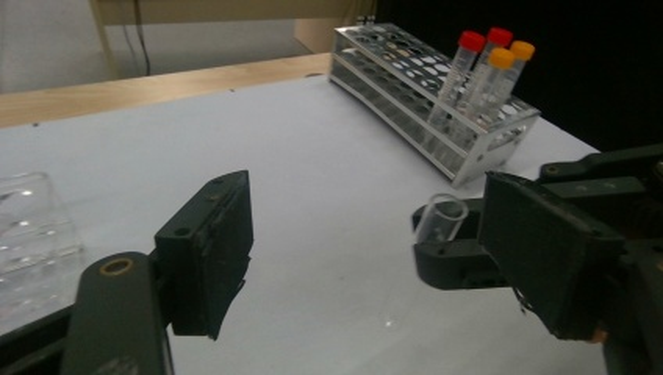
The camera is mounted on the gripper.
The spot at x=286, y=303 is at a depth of 9.4 inches.
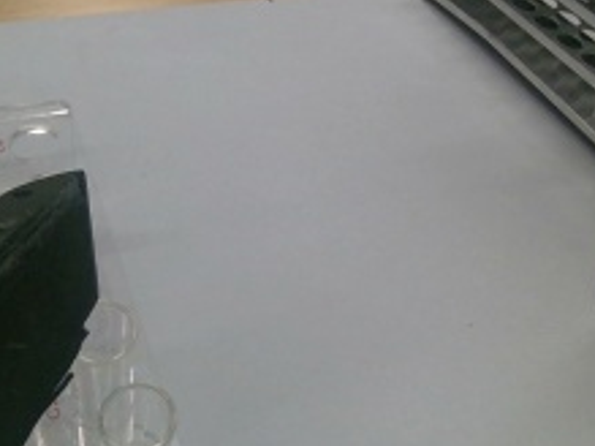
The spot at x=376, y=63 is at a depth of 16.1 inches.
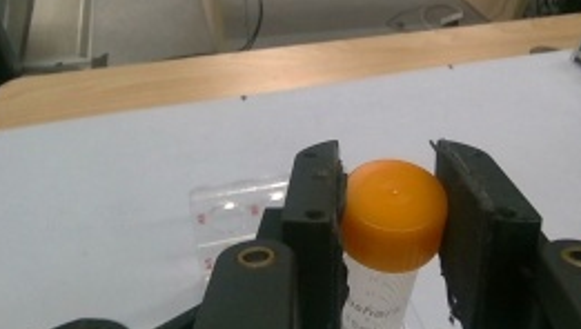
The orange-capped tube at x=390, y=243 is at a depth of 3.7 inches.
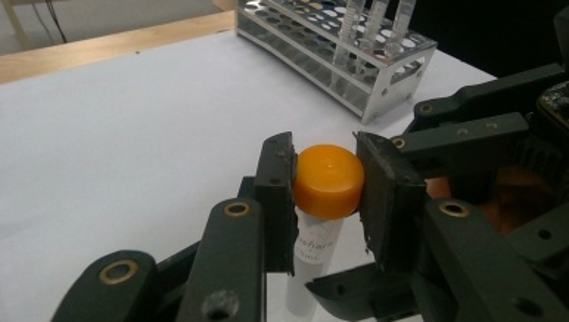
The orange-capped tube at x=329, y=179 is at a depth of 3.8 inches.
